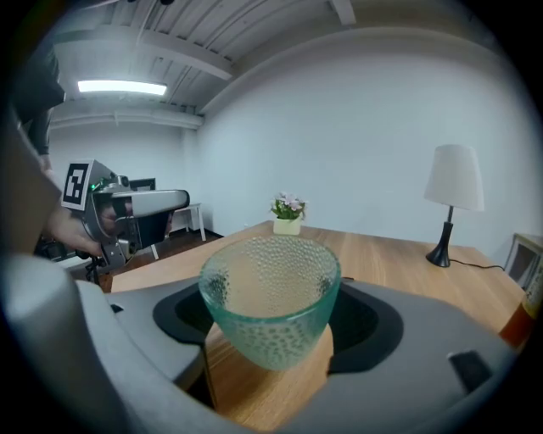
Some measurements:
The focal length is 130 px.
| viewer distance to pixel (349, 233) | 1.6 feet |
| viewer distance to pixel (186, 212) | 8.2 feet |
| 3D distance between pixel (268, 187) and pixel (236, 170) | 1.8 feet |
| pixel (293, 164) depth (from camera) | 3.5 feet |
